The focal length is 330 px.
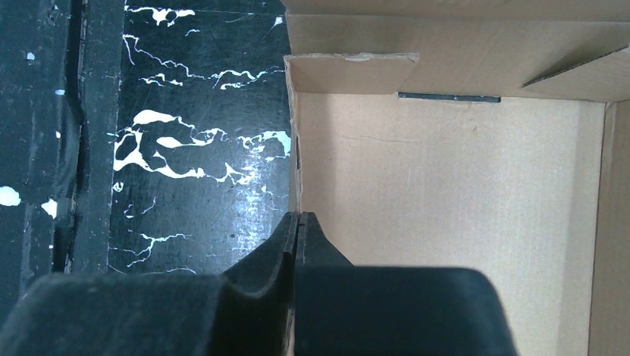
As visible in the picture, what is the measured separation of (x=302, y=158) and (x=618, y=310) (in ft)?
0.64

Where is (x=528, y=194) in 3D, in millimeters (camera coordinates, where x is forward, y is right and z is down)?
(190, 124, 10)

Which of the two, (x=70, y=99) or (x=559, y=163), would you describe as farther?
(x=70, y=99)

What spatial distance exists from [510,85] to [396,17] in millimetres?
92

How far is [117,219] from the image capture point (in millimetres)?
204

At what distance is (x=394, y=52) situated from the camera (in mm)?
141

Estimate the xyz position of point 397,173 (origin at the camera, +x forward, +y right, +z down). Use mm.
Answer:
(193, 49, -3)

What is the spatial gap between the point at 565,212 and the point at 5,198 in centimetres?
34.6

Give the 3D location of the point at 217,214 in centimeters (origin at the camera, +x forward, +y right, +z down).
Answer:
(20.1, -5.9, 2.3)

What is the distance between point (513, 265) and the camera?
19.1cm

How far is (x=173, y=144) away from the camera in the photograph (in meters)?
0.20

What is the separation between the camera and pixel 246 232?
20.0 centimetres

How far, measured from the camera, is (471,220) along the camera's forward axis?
0.19m

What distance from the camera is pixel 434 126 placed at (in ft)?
0.63

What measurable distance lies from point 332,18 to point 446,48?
52mm

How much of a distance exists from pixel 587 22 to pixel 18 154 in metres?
0.31

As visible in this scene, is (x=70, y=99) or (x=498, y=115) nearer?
(x=498, y=115)

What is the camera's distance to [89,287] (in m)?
0.03

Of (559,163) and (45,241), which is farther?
(45,241)

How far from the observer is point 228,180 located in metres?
0.20

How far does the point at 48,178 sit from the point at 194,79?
11.6 centimetres
